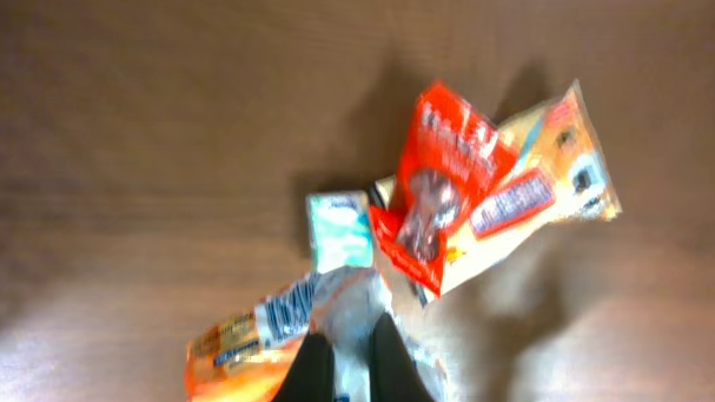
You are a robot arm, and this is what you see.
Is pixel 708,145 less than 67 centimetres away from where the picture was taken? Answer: yes
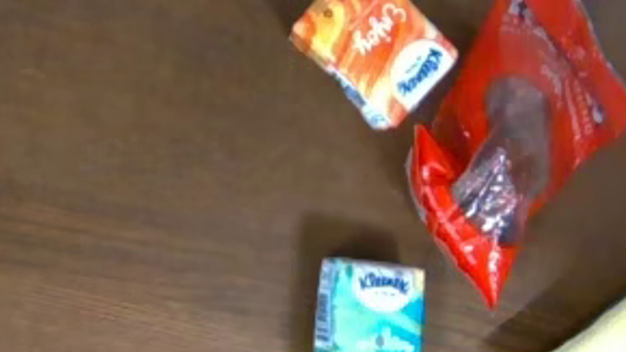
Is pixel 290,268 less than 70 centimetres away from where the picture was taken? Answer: yes
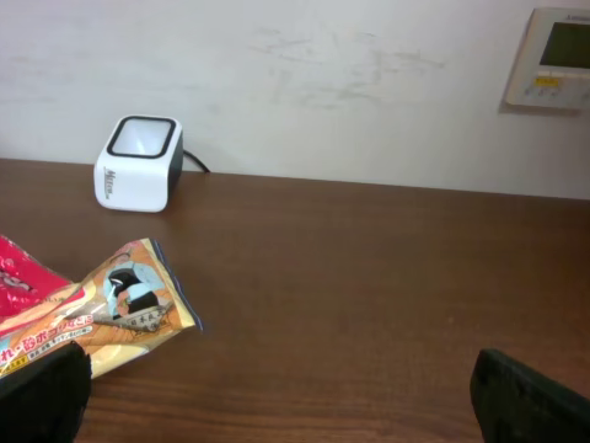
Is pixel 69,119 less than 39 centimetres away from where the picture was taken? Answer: no
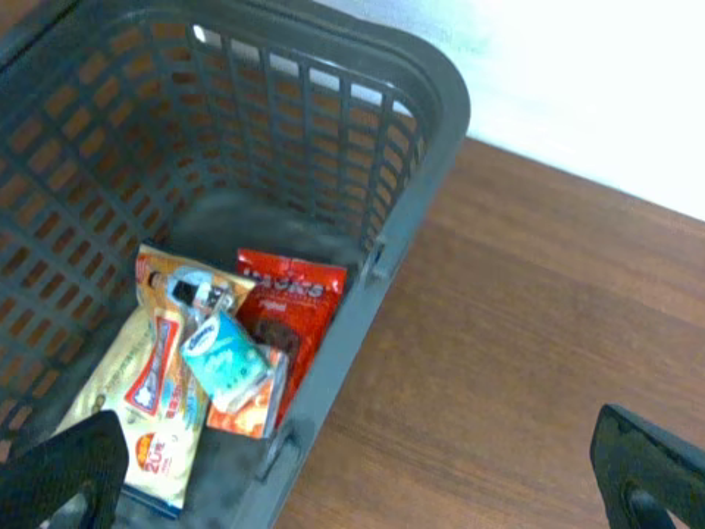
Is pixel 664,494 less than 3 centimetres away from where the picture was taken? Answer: no
